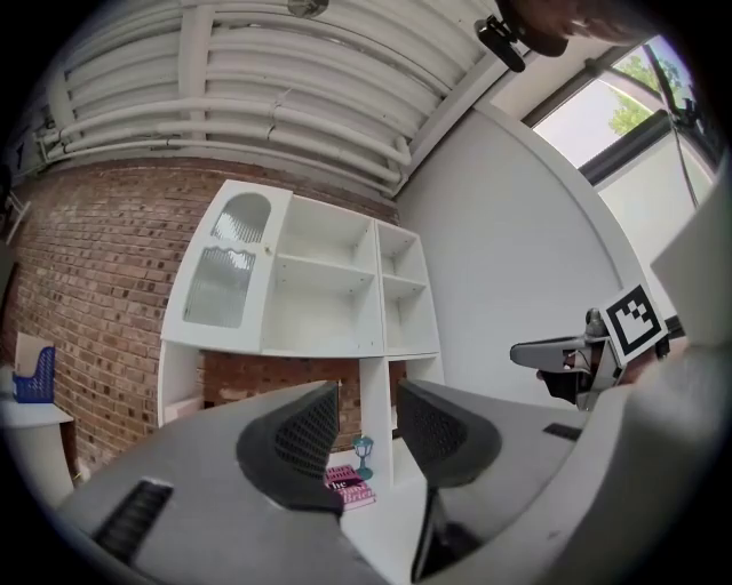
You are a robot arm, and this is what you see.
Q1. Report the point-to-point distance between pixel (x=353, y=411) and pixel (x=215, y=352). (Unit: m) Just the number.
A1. 0.704

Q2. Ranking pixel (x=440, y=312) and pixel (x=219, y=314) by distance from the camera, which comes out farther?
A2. pixel (x=440, y=312)

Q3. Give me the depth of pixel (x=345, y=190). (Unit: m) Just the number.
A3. 1.357

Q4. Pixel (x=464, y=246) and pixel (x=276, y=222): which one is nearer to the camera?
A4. pixel (x=276, y=222)

